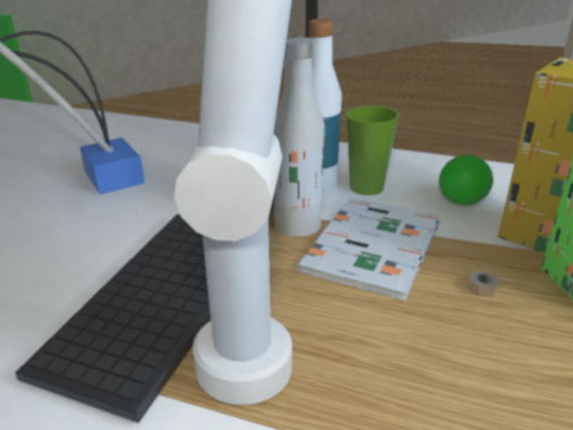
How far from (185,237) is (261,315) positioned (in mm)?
244

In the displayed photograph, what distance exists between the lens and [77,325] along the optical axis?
50.5 cm

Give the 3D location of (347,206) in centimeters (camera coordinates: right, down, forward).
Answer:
(7.9, -1.1, 72.3)

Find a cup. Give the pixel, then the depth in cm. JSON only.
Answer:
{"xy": [369, 147], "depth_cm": 73.2}

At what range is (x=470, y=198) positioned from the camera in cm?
71.7

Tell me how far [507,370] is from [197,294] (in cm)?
29.5

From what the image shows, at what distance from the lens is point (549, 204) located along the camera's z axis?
2.033 feet

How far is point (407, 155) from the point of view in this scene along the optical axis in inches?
35.16

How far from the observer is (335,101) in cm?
71.9

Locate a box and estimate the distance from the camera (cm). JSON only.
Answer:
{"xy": [551, 145], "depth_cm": 59.5}

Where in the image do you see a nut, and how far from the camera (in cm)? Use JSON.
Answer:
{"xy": [483, 283], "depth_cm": 57.2}

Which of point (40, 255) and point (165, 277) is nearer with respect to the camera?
point (165, 277)

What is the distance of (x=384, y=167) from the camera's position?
2.483 ft

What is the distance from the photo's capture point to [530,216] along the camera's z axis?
63.8cm

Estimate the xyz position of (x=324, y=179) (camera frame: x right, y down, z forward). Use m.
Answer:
(0.052, -0.050, 0.769)

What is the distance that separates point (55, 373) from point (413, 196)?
20.65 inches

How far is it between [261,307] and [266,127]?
0.491 ft

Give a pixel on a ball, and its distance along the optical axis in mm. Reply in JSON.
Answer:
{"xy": [465, 180], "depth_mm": 708}

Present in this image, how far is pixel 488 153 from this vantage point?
270.6cm

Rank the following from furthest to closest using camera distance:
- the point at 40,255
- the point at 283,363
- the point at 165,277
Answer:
the point at 40,255 → the point at 165,277 → the point at 283,363

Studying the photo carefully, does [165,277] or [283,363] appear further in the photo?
[165,277]
